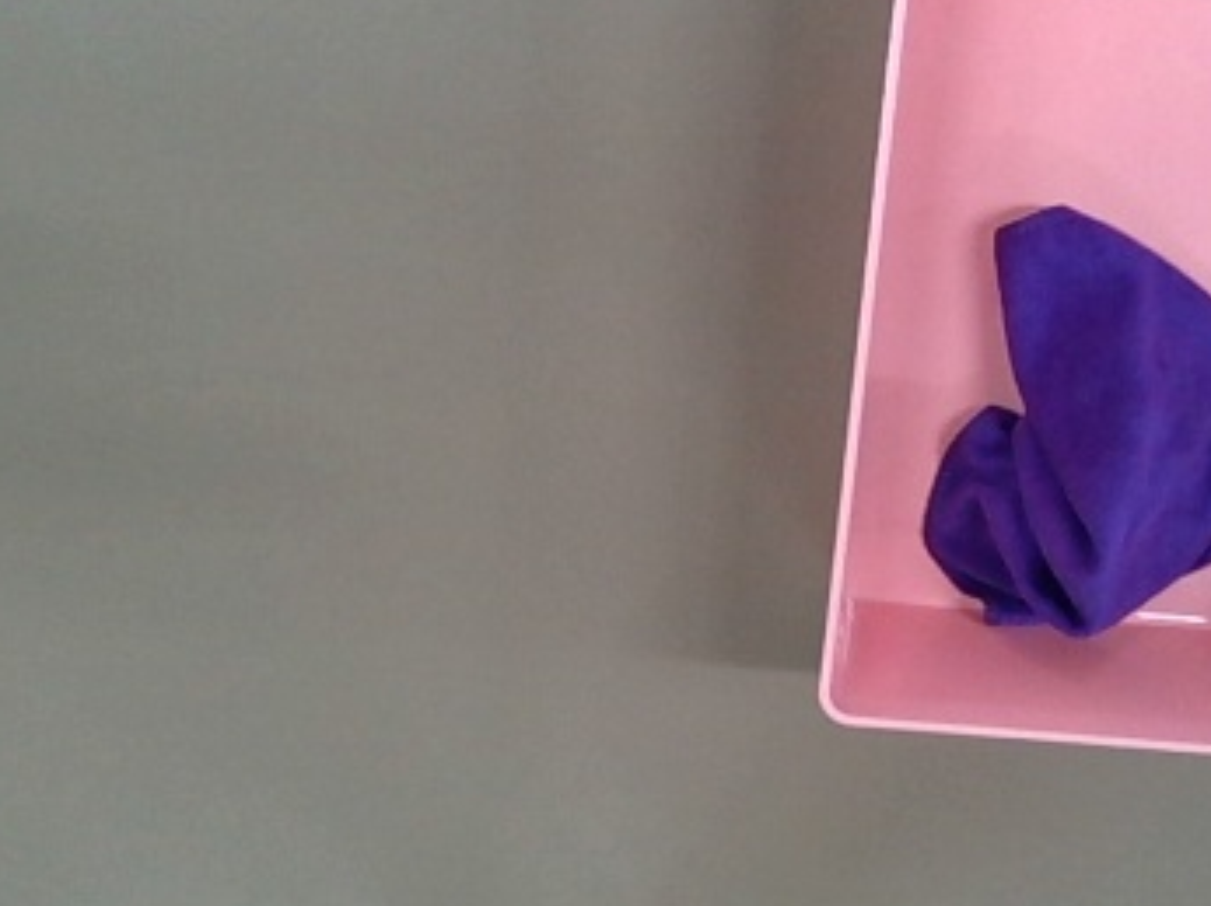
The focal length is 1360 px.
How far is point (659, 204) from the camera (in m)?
0.579
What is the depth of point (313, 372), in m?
0.605
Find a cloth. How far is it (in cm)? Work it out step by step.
Pixel: (1076, 501)
Edge pixels: (1070, 635), (1164, 262)
Apparent span = √((1164 - 1070)² + (635 - 262)²) = 385 px
True span ≈ 16.3 cm
Depth = focal length × true span / apparent span = 1360 × 16.3 / 385 = 57.6 cm
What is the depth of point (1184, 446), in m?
0.575
